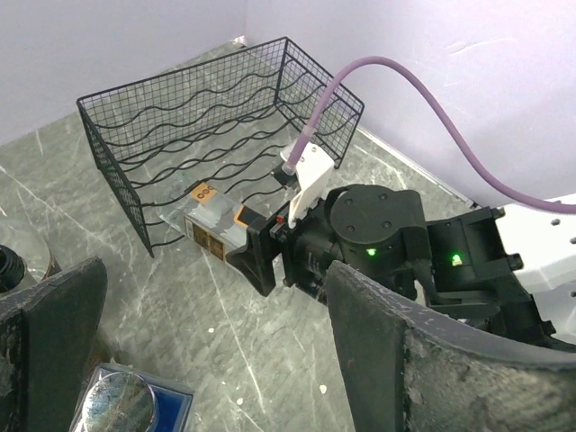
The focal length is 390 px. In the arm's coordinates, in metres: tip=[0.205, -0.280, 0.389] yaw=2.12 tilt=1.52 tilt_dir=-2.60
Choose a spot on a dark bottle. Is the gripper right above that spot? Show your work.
Dark bottle: pixel (0, 276)
Going straight down, the gripper lands at: (194, 423)
Offset right in the picture: about -0.125 m
Offset up in the picture: about 0.035 m
Picture right, in the arm's axes = (cos(yaw), sin(yaw)) = (cos(2.12), sin(2.12)) = (-0.522, 0.853)
Picture up, in the arm's axes = (-sin(yaw), cos(yaw)) = (-0.853, -0.522)
Move = offset right * picture right + offset up * picture up = -0.125 * (-0.522, 0.853) + 0.035 * (-0.853, -0.522) = (0.035, -0.125) m
Goal = tip + move = (0.205, -0.280) + (0.035, -0.125) = (0.240, -0.405) m
Distance to move = sqrt(0.035^2 + (-0.125)^2) = 0.130 m
Lined up (within 0.02 m)? 0.130 >= 0.02, so no
